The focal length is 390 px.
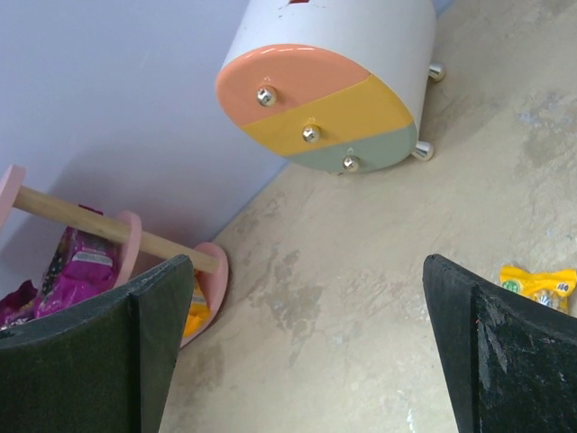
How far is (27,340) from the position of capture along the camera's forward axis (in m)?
0.072

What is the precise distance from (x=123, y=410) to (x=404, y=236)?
0.424m

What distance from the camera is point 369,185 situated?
55.4cm

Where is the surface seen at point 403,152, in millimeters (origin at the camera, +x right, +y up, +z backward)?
(139, 78, -467)

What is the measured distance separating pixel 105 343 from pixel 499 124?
472 millimetres

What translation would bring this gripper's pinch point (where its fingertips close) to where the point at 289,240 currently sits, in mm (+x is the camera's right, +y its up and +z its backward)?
(-5, -21, -486)

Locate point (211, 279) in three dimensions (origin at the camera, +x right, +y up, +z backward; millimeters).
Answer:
(-136, -111, -702)

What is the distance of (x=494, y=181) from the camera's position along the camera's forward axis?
0.418 meters

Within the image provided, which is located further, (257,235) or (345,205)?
(257,235)

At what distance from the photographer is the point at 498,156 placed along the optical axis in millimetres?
425

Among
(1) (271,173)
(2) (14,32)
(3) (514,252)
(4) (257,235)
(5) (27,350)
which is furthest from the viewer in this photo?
(1) (271,173)

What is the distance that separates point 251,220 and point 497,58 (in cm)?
46.8

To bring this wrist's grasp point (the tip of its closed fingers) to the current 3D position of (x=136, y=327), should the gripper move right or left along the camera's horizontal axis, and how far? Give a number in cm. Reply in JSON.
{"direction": "left", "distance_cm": 4.7}

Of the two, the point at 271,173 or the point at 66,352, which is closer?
the point at 66,352

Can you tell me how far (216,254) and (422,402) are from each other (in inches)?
17.71

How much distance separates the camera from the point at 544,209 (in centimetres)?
36.8

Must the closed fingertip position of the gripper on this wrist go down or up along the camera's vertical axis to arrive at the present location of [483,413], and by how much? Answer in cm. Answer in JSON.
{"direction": "down", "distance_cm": 3.2}

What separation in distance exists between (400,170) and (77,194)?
22.10 inches

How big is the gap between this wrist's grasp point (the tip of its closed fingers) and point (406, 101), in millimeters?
305

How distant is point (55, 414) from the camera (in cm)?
7.2

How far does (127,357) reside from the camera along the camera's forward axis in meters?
0.098

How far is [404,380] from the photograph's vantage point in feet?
1.339

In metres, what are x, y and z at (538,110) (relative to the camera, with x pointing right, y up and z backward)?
(0.274, 0.116, -0.411)

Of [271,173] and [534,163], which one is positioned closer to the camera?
[534,163]

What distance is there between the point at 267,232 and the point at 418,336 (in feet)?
1.125

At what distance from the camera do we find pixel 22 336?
0.249ft

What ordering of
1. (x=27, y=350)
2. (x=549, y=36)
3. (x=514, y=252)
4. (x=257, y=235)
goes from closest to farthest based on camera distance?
(x=27, y=350) → (x=514, y=252) → (x=549, y=36) → (x=257, y=235)
